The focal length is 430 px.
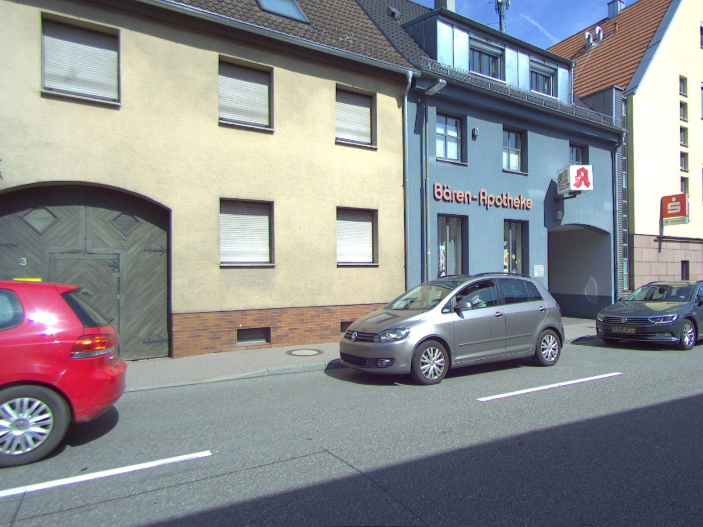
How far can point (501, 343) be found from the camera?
6.86 metres

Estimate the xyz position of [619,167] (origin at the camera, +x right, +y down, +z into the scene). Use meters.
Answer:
(9.75, -3.34, 15.24)

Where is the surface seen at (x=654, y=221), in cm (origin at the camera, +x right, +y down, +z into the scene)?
(1173, -156, 1611)

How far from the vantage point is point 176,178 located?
26.6 ft

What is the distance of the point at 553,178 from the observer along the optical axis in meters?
13.2

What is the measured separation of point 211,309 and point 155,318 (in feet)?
3.23

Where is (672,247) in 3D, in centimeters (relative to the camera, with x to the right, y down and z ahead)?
(1302, -65, 1683)

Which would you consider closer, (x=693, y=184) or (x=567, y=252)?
(x=567, y=252)

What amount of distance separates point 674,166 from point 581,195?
6.49m

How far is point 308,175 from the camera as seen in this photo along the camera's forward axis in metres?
9.33

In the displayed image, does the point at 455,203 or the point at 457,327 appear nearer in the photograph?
the point at 457,327

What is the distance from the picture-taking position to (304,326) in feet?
30.4

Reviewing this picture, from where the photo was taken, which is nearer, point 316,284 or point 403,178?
point 316,284

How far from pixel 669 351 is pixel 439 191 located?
6.01m

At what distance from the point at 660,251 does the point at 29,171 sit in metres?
19.6

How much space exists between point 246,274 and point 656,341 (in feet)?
30.3

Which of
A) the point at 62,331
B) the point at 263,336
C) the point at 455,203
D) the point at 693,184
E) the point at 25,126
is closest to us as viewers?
the point at 62,331

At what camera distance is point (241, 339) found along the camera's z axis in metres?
8.91

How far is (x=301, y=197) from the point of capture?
30.5 feet

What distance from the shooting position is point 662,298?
942cm

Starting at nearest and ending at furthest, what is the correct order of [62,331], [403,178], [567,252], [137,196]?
[62,331]
[137,196]
[403,178]
[567,252]

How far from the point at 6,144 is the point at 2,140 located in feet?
0.27

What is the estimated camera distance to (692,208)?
1754 cm
